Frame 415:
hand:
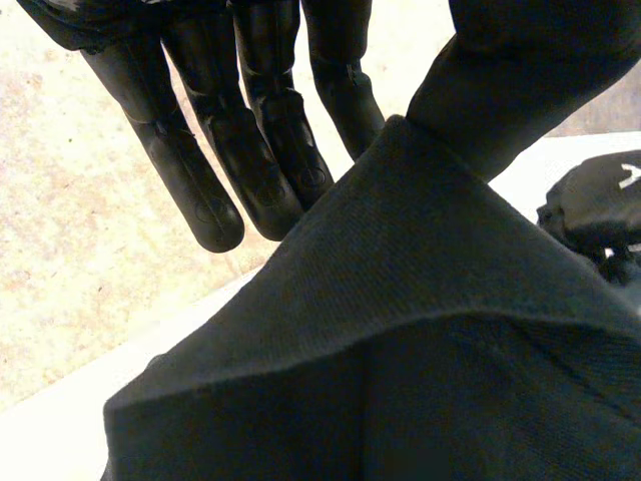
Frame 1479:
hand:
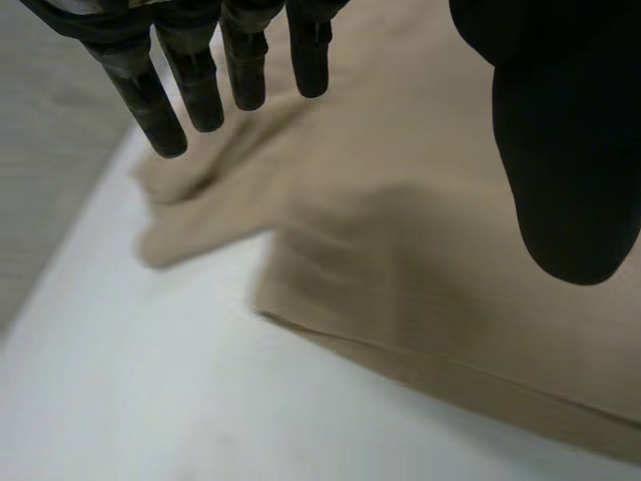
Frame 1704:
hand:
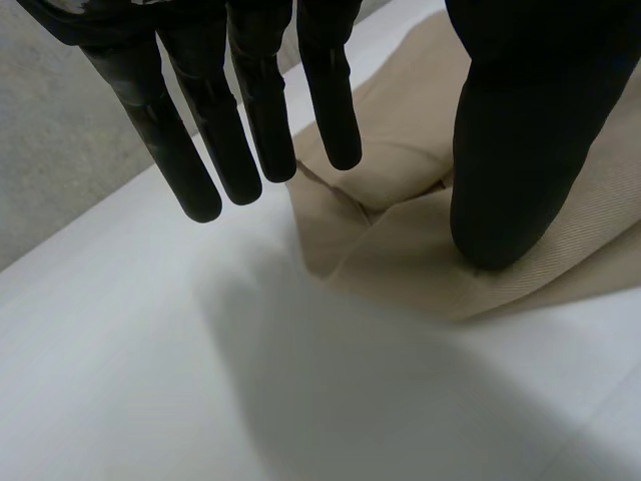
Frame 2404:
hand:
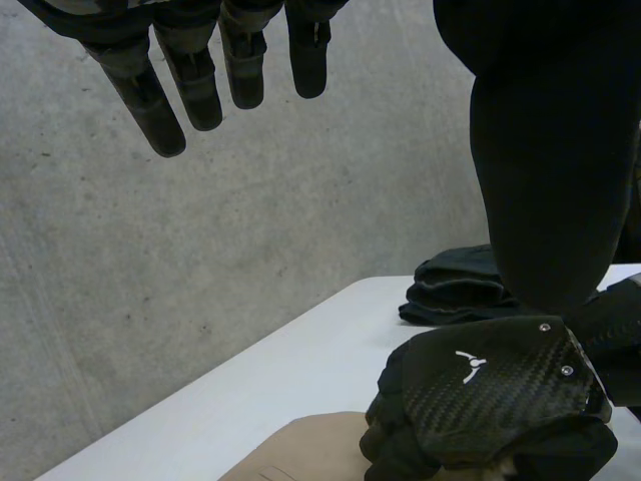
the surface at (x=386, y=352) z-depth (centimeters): 57.0
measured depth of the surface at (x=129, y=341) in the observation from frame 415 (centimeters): 64.9
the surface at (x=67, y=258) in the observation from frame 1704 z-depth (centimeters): 38.8
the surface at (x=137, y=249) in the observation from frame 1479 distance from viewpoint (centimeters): 47.8
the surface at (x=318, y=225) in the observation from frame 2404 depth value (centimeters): 93.5
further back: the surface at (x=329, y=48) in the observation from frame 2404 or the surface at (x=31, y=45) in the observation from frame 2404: surface at (x=329, y=48) in the observation from frame 2404
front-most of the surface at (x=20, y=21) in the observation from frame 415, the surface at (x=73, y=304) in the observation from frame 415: surface at (x=20, y=21) in the observation from frame 415
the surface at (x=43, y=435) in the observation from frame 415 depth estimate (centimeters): 48.5
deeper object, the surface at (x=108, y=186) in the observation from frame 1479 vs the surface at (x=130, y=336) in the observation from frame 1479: surface at (x=108, y=186) in the observation from frame 1479
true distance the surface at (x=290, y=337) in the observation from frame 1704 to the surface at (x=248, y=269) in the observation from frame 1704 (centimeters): 6.1
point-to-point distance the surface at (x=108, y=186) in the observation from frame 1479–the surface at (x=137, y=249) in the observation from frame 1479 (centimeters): 28.1
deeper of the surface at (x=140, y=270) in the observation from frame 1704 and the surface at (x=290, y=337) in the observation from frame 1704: surface at (x=140, y=270) in the observation from frame 1704
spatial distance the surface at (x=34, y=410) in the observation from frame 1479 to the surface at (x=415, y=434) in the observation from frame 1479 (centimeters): 48.8
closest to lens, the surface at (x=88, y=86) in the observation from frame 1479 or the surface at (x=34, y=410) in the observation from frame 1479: surface at (x=34, y=410) in the observation from frame 1479
